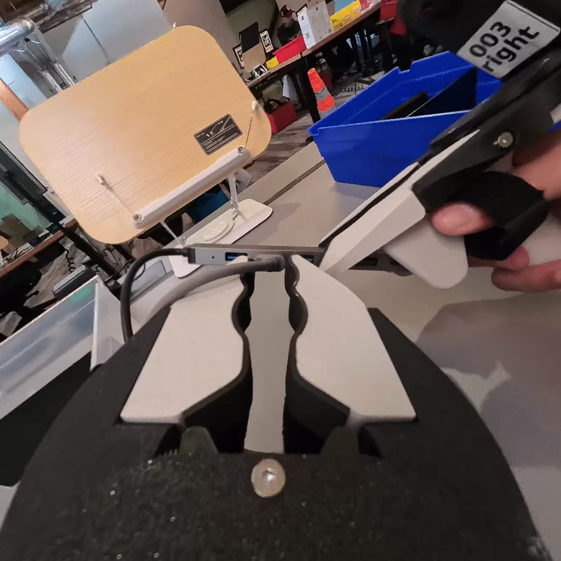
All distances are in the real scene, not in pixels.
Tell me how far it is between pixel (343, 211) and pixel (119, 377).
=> 41.0 cm
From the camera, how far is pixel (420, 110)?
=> 39.1 cm
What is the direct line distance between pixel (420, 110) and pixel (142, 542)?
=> 49.0 cm
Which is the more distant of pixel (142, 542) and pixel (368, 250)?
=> pixel (368, 250)
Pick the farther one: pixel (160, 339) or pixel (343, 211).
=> pixel (343, 211)
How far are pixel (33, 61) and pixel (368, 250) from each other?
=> 678.0 cm
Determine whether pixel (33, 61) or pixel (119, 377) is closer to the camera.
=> pixel (119, 377)
